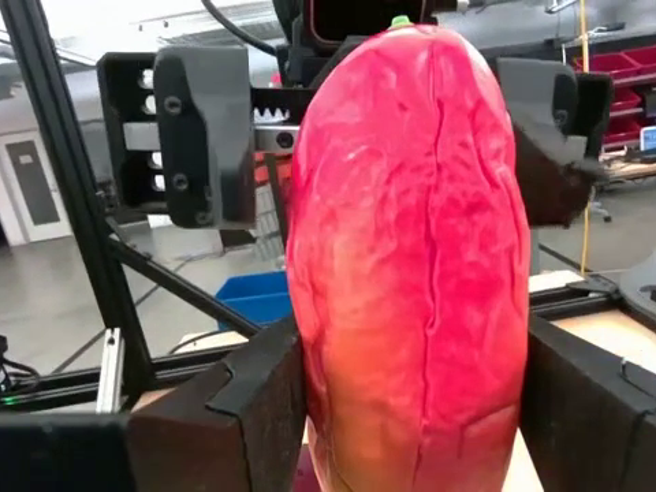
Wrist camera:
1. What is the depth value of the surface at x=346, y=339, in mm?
Looks like 80 mm.
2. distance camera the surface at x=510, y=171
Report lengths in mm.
I'd estimate 77 mm.
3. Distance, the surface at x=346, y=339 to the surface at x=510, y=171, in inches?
Estimated: 1.7 in.
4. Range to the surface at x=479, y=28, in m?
Depth: 4.602 m.
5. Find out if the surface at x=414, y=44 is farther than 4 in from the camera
No.
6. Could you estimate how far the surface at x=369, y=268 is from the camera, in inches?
That's 3.1 in.
